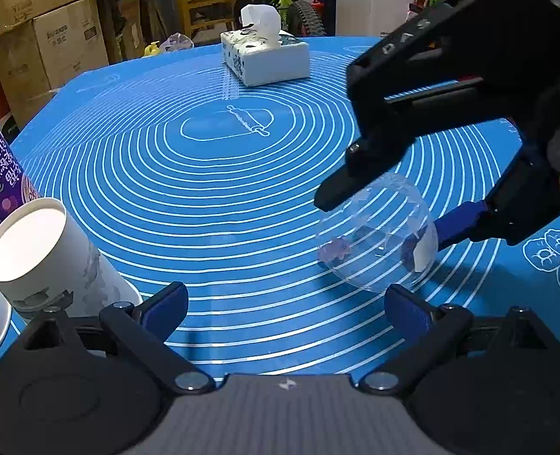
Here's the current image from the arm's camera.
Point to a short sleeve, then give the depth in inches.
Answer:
I can't see the short sleeve here.
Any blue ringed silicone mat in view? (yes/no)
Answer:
yes
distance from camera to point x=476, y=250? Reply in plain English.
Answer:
By my estimate, point x=476, y=250 is 7 in from the camera.
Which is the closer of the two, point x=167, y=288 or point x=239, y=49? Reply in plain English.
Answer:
Looking at point x=167, y=288 and point x=239, y=49, the camera sits closer to point x=167, y=288.
